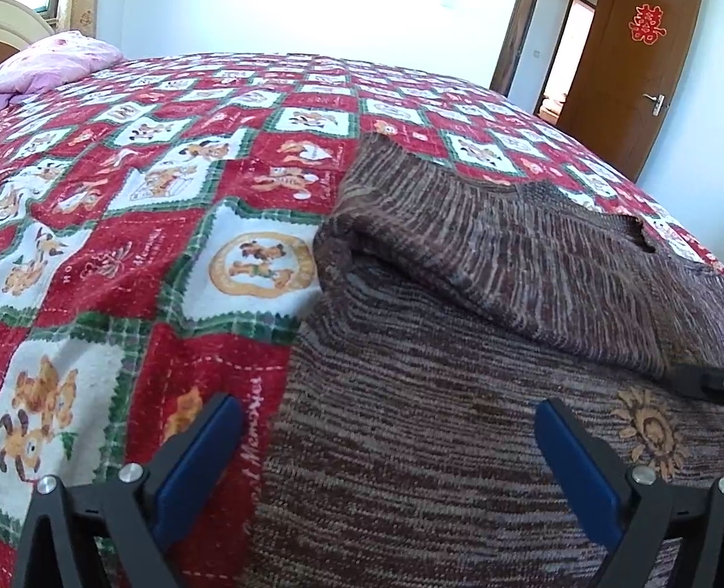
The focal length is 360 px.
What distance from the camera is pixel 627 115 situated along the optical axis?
5.503 ft

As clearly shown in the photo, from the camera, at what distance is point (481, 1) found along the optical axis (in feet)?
5.268

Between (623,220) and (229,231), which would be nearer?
(229,231)

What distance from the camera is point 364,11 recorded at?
64.71 inches

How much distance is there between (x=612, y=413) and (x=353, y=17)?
7.635ft

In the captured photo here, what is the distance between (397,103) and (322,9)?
5.950ft

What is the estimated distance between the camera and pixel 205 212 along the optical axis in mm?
197

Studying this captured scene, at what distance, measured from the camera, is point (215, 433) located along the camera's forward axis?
86 mm

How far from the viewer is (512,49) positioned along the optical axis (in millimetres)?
3133

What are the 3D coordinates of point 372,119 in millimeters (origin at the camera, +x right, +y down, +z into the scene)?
(9, -213, 394)

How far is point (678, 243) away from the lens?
34.1cm

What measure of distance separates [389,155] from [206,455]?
0.789 feet

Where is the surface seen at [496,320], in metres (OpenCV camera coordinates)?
(0.062, 0.012, 0.153)

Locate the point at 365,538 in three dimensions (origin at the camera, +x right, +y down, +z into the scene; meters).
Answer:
(0.000, 0.069, 0.082)

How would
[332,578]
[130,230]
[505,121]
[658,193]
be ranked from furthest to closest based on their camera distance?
1. [658,193]
2. [505,121]
3. [130,230]
4. [332,578]

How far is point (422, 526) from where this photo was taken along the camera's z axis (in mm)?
87

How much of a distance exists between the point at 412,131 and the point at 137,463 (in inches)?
16.12

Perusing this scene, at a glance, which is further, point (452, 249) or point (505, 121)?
point (505, 121)

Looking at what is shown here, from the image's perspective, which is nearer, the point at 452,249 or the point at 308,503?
the point at 308,503

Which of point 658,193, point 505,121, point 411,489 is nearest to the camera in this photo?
point 411,489

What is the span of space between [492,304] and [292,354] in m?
0.093

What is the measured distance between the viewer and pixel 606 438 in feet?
0.376

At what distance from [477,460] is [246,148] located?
28.7cm
